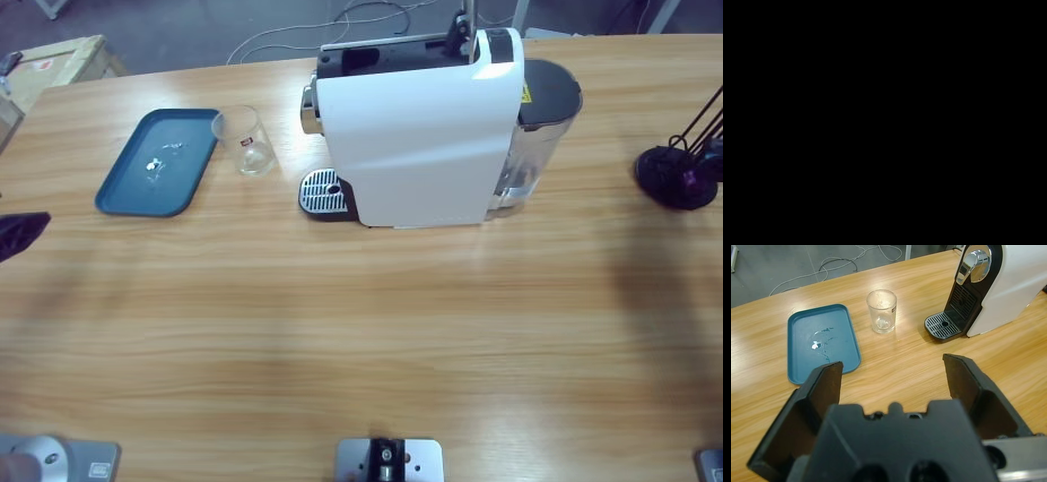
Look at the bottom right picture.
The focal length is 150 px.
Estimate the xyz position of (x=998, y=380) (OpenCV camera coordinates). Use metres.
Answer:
(0.250, 0.016, 0.343)

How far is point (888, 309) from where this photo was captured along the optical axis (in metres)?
0.338

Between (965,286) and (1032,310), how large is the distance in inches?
12.57

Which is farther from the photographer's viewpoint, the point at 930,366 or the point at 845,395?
the point at 930,366

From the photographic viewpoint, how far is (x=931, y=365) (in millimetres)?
361

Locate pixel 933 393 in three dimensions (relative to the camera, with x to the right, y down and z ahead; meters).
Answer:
(0.092, 0.047, 0.328)

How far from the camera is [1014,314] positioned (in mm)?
389

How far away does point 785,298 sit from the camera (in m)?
0.465

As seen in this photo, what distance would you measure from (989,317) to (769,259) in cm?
293.8

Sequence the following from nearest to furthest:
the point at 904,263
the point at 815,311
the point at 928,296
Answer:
1. the point at 815,311
2. the point at 928,296
3. the point at 904,263

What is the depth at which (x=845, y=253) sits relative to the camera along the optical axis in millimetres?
1985

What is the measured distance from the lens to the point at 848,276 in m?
0.518

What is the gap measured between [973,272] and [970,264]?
0.018m

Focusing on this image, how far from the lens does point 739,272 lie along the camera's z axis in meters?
1.870

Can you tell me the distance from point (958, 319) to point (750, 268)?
9.549 ft

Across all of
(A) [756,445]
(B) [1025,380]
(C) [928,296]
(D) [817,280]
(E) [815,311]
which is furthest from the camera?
(D) [817,280]

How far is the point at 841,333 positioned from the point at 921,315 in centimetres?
23.6

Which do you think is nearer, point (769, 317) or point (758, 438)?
point (758, 438)

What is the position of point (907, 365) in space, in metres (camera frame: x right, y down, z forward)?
(0.036, -0.018, 0.361)

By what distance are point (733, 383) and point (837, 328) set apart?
279 millimetres

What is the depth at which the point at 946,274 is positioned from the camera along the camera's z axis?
0.529 metres

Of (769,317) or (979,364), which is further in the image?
(769,317)

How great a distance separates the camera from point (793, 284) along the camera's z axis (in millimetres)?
1692
